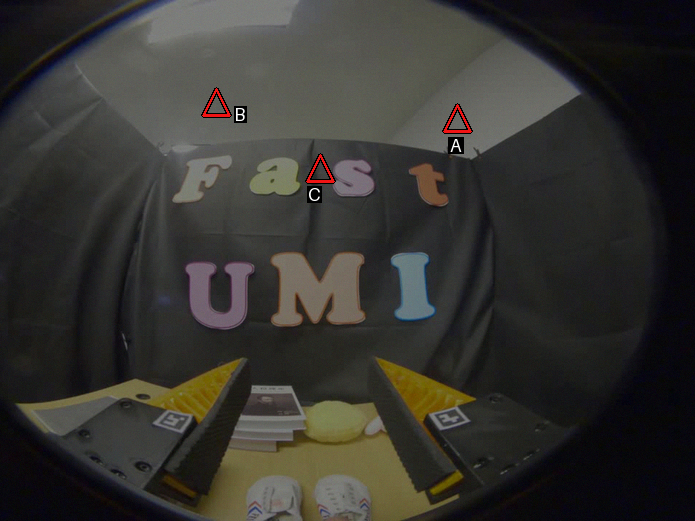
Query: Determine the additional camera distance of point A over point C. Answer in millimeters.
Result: ~314 millimetres
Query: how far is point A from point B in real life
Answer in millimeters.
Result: ~2167 millimetres
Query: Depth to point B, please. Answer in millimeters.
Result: ~1527 millimetres
